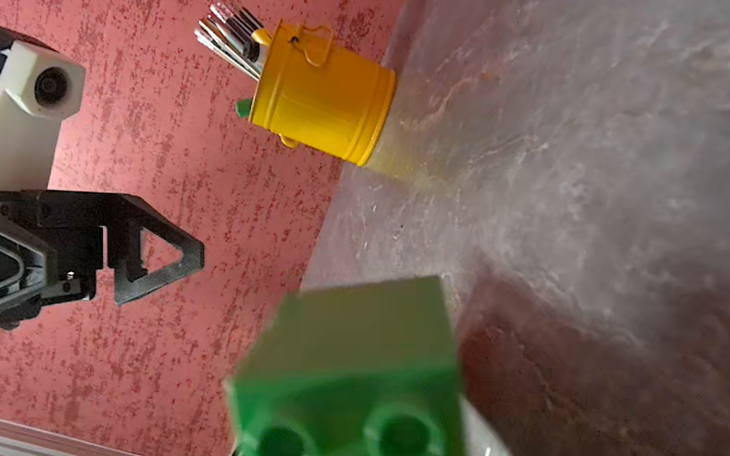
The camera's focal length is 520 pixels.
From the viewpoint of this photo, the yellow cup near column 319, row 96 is 46 cm away.
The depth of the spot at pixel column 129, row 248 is 32 cm.
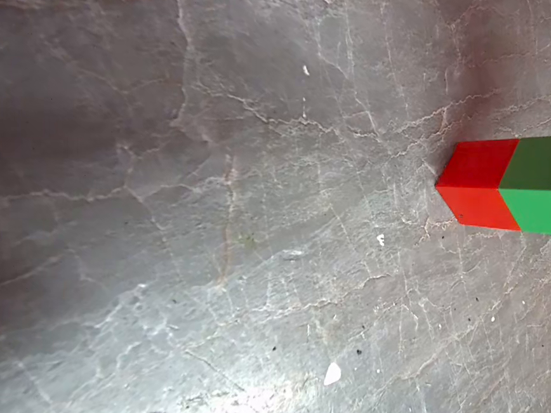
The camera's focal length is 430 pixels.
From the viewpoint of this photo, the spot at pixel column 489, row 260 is 24 cm away.
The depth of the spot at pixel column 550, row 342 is 29 cm.
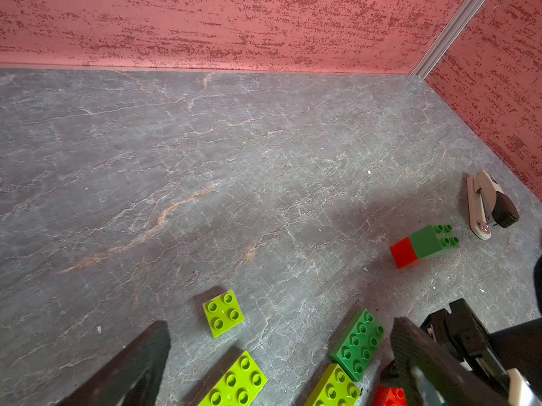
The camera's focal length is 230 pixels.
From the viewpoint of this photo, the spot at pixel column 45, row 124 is 31 cm away.
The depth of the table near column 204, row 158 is 34 cm.
